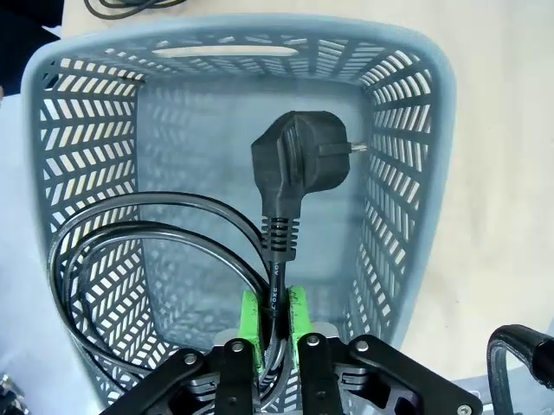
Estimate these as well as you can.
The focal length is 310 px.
> Who's farther from the camera here, the point at (189, 87) or the basket near (407, 173)?
[1] the point at (189, 87)
[2] the basket near (407, 173)
1
> Which is closer to where the photo was taken from, the point at (291, 268) or the point at (105, 150)?
[1] the point at (291, 268)
[2] the point at (105, 150)
2
> Which of the point at (300, 354) and the point at (415, 109) is at the greater distance from the camera?
[1] the point at (300, 354)
[2] the point at (415, 109)
2
> Which object has the greater depth, the point at (280, 260) or the point at (136, 301)?
[1] the point at (136, 301)
[2] the point at (280, 260)
1
> How much distance lies between the point at (280, 260) and the basket near (407, 173), point to point?
[1] 83 mm
[2] 174 mm
[3] 39 mm
1
> Find the distance between the point at (415, 109) and the point at (189, 87).
[1] 853 mm
[2] 390 mm
[3] 81 mm
[4] 178 mm
4
